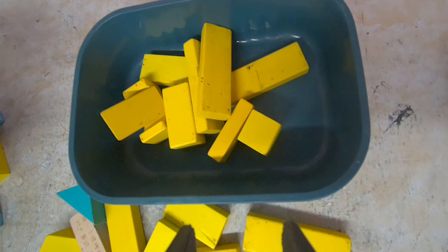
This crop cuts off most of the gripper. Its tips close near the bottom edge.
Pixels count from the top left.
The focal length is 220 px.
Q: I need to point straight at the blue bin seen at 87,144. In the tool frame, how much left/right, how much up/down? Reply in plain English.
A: It's 13.8 cm to the left and 2.7 cm down.
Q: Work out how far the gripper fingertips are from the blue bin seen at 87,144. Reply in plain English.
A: Distance is 17.9 cm.
